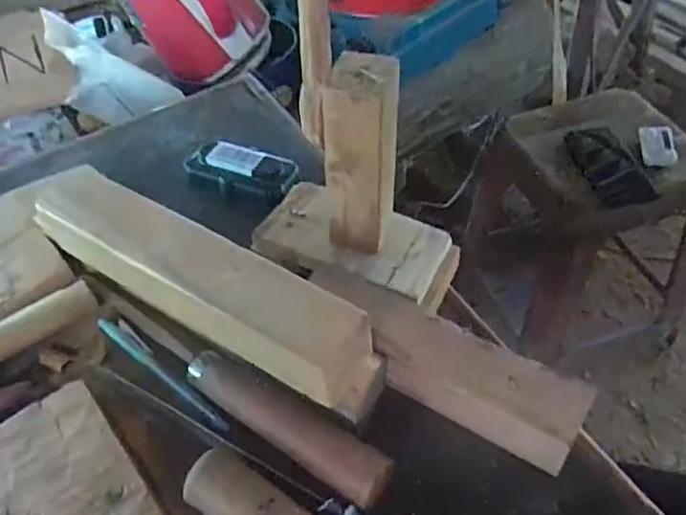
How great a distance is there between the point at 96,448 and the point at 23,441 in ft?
0.165

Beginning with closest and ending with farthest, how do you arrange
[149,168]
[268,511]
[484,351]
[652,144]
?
[268,511]
[484,351]
[149,168]
[652,144]

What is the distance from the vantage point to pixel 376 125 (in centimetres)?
34.6

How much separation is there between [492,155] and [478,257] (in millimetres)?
204

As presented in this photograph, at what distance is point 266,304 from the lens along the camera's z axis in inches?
13.55

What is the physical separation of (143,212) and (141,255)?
3.9 cm

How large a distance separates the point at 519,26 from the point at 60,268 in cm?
86.2

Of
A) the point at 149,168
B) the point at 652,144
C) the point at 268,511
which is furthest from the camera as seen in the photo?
the point at 652,144

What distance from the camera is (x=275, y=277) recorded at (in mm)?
358

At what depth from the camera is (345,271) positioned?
42.6cm

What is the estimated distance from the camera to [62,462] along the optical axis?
36.2 centimetres

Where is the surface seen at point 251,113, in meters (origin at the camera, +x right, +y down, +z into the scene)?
(-0.096, -0.150, 0.621)

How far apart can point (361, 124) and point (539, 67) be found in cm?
85.6

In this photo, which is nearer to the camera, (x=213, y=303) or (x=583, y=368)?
(x=213, y=303)

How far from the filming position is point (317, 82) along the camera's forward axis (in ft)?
1.131

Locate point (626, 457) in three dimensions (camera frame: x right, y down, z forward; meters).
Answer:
(0.524, 0.369, 1.103)

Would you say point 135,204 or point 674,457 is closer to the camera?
point 135,204

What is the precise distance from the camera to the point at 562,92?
1156 mm

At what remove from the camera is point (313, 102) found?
353 millimetres

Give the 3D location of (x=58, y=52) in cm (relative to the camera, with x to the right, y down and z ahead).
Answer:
(-34.3, -24.8, 72.1)

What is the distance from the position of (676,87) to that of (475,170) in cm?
85.4

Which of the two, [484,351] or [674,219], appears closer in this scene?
[484,351]

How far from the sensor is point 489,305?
1162 millimetres
